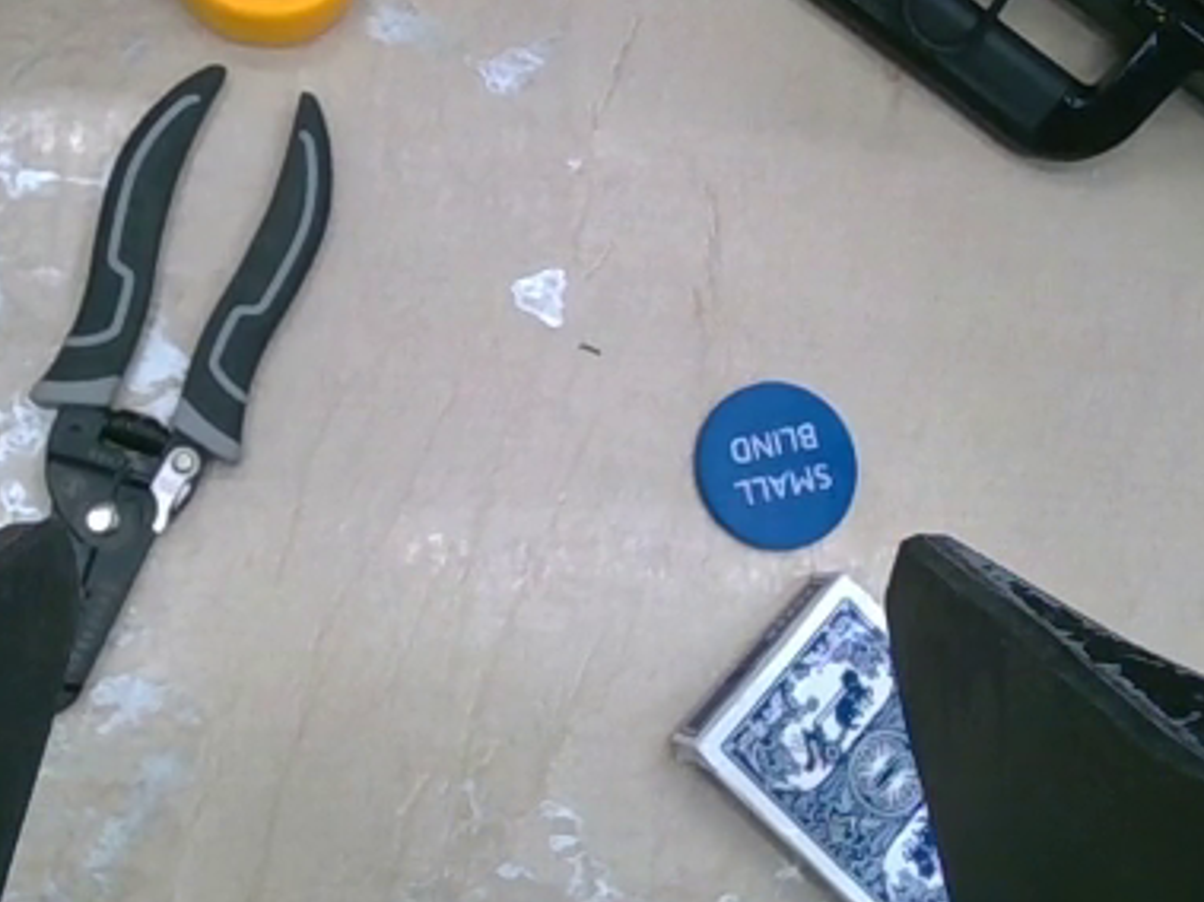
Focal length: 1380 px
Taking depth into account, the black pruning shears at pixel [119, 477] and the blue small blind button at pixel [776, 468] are 18.3 centimeters apart.
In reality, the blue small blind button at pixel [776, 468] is 4.8 centimeters wide.
